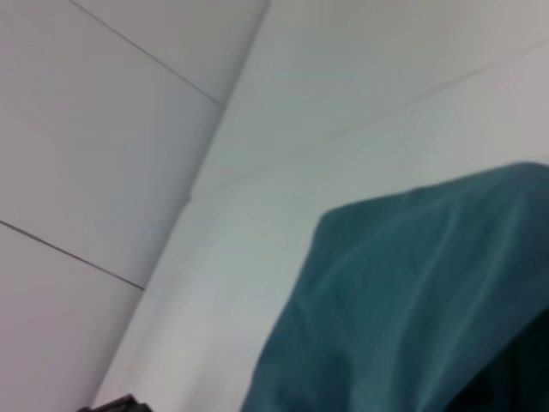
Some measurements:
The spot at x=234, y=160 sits 82cm from the camera.
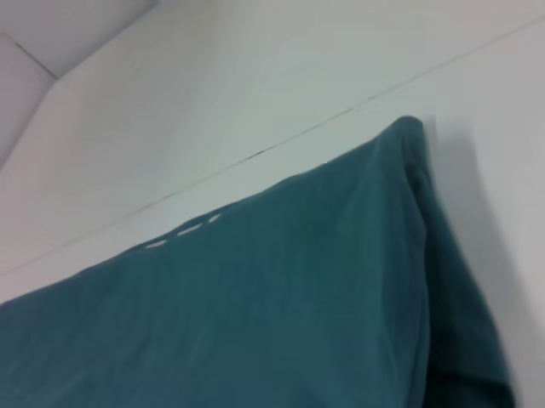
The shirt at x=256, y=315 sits 31cm from the camera.
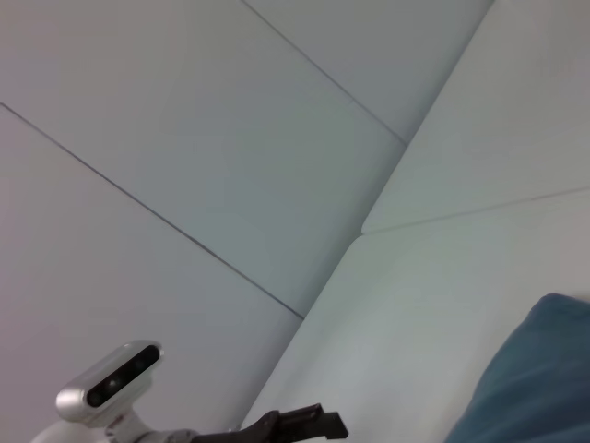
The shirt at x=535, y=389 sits 42cm from the camera.
